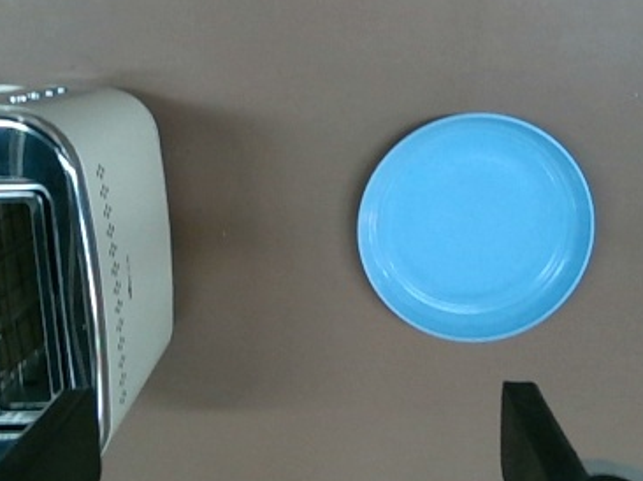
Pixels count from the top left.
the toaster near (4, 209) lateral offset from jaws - 207 millimeters left
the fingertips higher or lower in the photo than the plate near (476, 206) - lower
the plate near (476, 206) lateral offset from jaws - 120 millimeters right
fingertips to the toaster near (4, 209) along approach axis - 264 millimeters
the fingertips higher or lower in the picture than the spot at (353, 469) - higher
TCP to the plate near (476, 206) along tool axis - 418 millimeters
